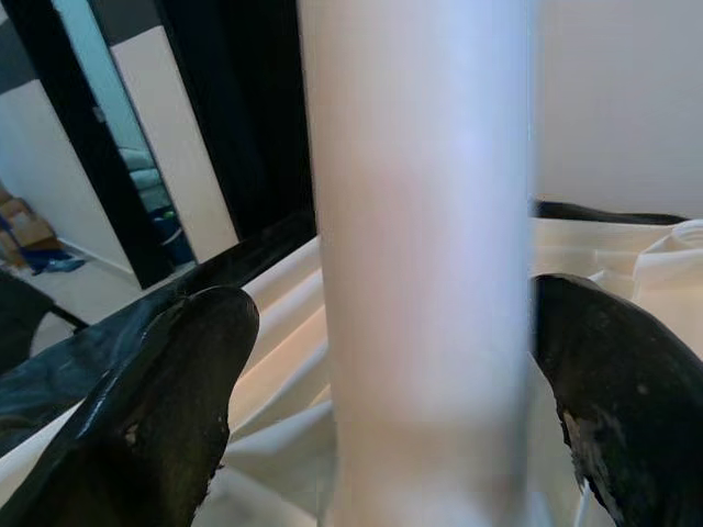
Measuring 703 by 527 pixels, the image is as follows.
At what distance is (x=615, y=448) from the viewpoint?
0.217ft

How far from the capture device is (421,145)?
2.76 inches

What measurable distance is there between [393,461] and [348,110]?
0.202 ft

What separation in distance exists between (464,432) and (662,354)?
3.3cm

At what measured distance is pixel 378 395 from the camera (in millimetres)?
79

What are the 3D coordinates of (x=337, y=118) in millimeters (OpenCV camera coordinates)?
(-3, -24, 74)

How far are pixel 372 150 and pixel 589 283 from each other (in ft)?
0.150

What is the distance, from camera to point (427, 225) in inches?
2.85

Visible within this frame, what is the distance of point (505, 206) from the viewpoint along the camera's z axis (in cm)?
7.5

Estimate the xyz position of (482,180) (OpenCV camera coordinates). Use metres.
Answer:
(0.021, -0.013, 0.073)

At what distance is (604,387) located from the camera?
68 mm

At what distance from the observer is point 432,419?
0.076m

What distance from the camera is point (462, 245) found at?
74mm

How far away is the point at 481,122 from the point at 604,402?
4.8 centimetres

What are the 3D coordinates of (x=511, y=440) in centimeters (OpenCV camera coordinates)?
(2.9, 3.3, 8.0)

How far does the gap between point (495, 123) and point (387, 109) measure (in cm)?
1.8

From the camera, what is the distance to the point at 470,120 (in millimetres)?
70

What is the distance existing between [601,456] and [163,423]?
6.6 cm
